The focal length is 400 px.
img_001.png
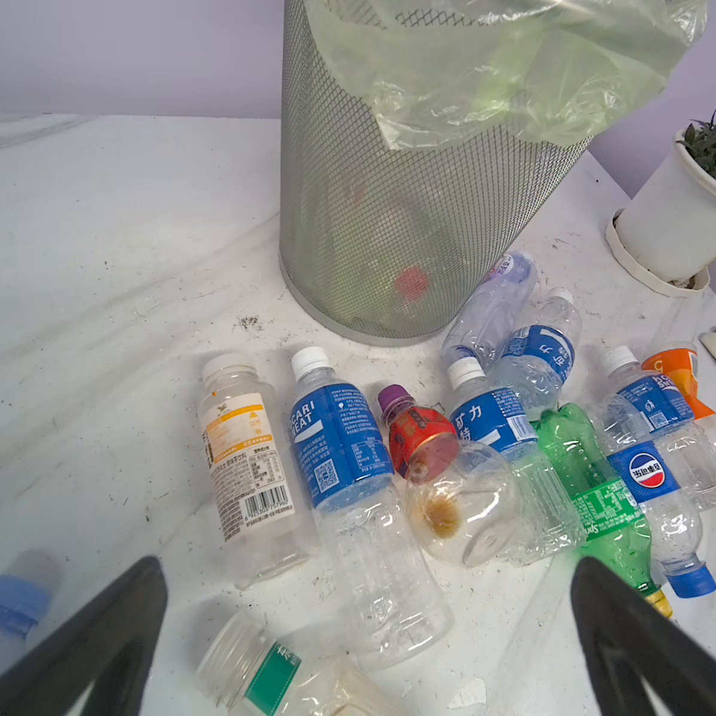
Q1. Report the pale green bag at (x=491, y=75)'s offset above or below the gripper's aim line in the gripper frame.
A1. 11.1cm up.

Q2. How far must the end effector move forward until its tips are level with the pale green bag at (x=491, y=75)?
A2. 15.2cm.

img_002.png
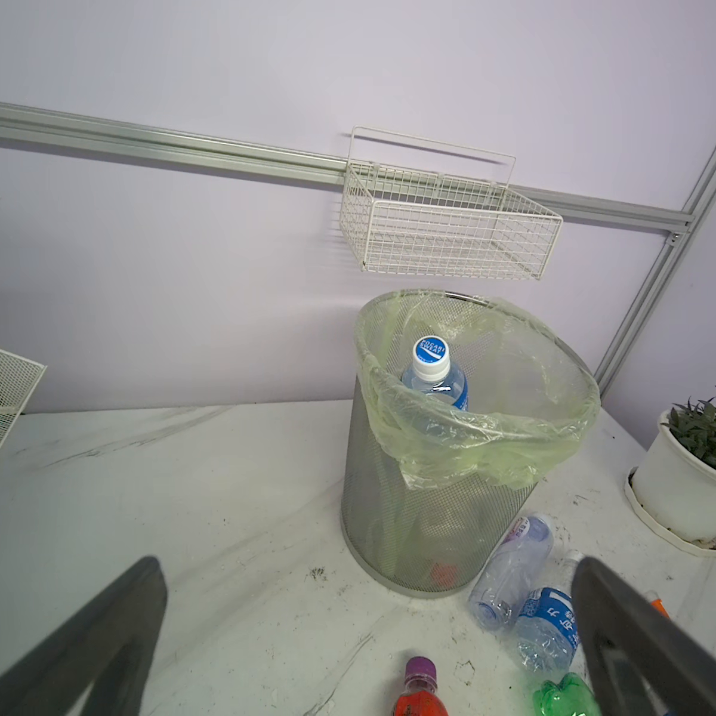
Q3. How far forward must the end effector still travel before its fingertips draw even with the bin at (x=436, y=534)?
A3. 23.4cm.

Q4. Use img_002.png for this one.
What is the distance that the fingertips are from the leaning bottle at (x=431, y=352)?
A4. 24.7cm.

